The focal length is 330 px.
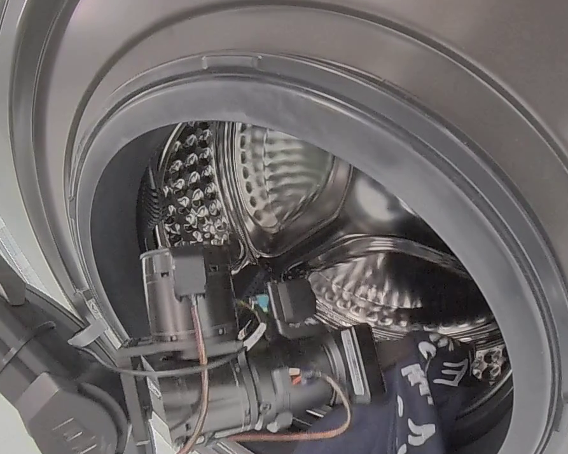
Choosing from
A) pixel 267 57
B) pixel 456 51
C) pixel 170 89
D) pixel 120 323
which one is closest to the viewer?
pixel 456 51

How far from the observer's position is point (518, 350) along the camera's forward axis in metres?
0.091

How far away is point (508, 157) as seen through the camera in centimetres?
7.8

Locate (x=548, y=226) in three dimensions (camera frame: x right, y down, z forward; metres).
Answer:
(0.072, -0.003, 0.077)

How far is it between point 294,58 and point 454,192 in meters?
0.058

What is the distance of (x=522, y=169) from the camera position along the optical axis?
3.03 inches

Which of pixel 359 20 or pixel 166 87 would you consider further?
pixel 166 87

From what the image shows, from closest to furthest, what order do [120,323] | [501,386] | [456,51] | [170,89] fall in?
[456,51] < [170,89] < [501,386] < [120,323]

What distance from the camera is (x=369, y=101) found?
3.46 inches

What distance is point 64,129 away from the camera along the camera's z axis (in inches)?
6.84

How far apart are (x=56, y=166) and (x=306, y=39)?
192 mm

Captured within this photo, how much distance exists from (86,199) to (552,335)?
234 millimetres

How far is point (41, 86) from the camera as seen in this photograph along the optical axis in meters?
0.161

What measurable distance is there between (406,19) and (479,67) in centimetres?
2.1

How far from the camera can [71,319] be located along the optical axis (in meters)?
0.279

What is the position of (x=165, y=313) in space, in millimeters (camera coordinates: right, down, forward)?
(-68, 48, 178)

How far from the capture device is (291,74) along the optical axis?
0.095m

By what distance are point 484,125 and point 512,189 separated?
1.8 cm

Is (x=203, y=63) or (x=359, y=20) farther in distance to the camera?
(x=203, y=63)

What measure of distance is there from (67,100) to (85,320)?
226mm

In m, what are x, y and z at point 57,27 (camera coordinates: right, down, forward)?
(-0.106, -0.103, 0.132)

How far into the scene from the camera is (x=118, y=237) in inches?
9.42

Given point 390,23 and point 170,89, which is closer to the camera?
point 390,23
